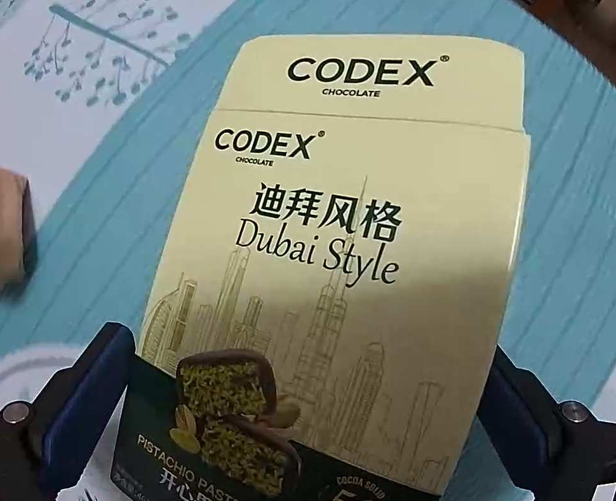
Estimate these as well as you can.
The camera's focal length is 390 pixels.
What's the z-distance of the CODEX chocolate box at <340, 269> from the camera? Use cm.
9.1
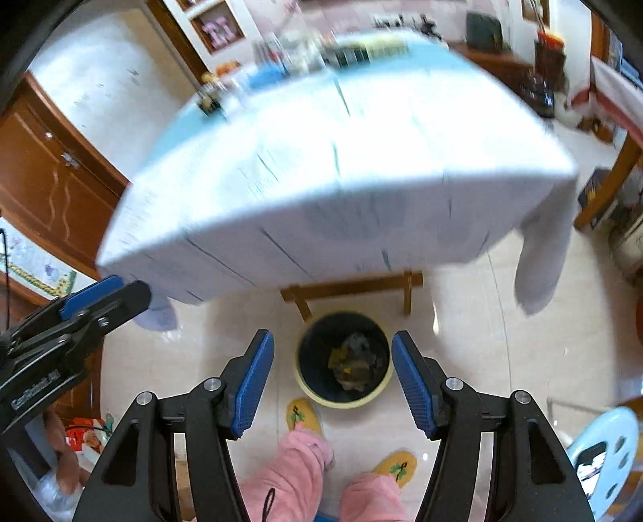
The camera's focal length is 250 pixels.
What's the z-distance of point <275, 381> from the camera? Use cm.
79.4
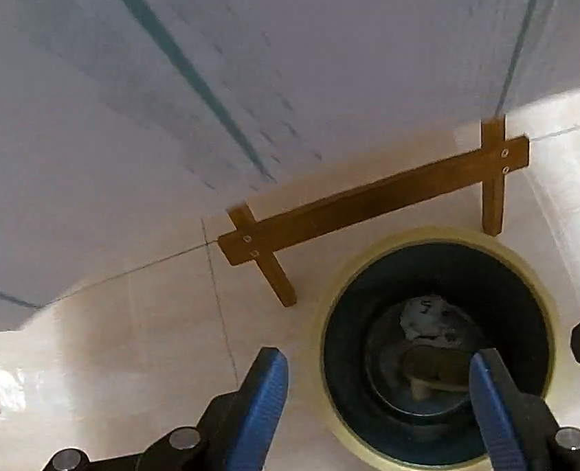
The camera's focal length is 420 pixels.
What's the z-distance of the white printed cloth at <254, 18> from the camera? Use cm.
6.8
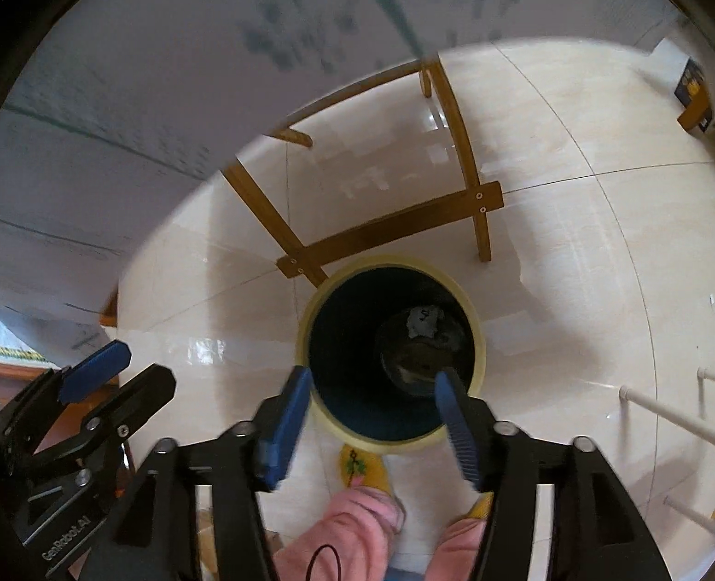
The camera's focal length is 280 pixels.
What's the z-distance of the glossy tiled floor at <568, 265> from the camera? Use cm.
44.6
